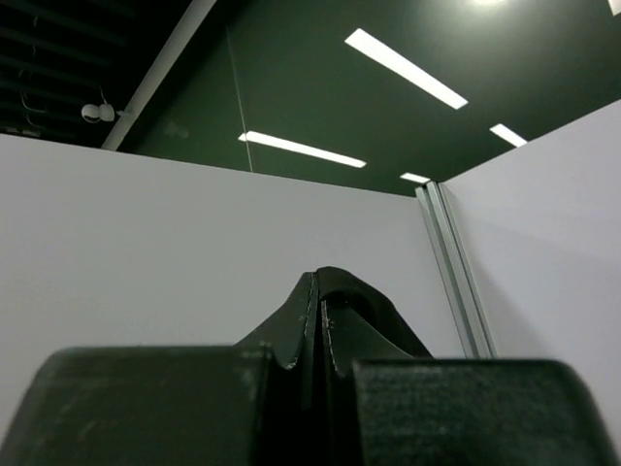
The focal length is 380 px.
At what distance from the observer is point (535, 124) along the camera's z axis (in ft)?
2.332

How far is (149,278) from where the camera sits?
0.931ft

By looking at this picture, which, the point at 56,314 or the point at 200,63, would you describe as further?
the point at 200,63

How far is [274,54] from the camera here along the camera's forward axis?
118.3 centimetres

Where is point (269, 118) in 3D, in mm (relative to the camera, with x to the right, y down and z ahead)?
(-149, -369, 1220)

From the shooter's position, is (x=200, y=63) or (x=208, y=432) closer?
(x=208, y=432)

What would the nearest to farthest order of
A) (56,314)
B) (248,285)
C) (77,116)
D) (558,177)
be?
(56,314), (248,285), (558,177), (77,116)

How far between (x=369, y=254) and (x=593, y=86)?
0.533 m

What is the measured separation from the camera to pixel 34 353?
8.94 inches

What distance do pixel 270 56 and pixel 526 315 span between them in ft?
3.479

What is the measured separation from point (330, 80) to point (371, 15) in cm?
18.7

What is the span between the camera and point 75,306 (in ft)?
0.812

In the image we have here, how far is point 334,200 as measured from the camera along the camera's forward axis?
441 millimetres

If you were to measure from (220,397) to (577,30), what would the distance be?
85.4 centimetres

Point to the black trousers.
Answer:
(362, 291)

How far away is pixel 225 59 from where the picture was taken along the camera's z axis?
136.6cm

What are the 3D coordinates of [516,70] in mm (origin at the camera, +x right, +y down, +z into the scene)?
(387, -313, 721)

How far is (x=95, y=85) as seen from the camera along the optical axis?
1.737 meters
